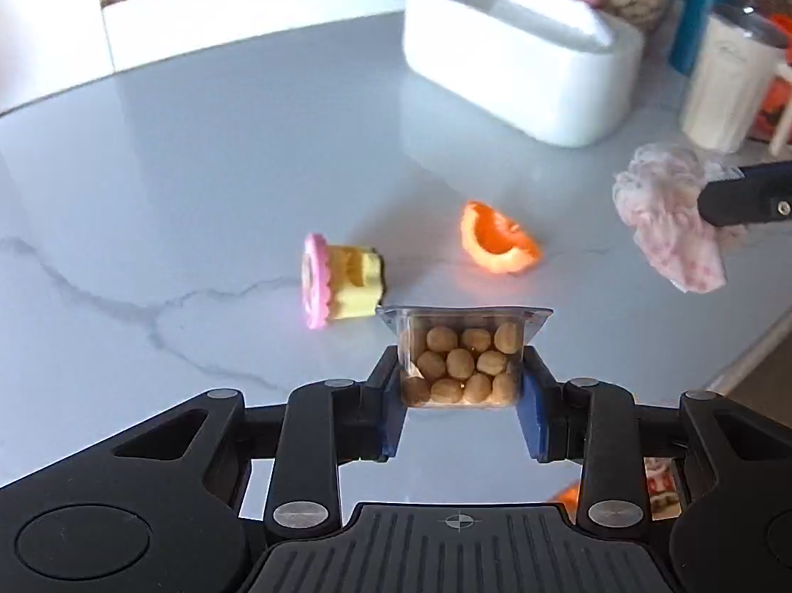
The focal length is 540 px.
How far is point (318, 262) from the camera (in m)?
0.29
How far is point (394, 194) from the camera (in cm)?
41.9
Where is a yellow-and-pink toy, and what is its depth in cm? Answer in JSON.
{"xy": [342, 287], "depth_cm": 29.6}
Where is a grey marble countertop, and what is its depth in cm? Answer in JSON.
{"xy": [171, 187], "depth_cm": 41.1}
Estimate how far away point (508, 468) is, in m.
0.26
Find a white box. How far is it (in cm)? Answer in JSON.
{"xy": [520, 73], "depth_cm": 42.3}
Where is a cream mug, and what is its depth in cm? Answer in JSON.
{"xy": [735, 87], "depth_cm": 43.2}
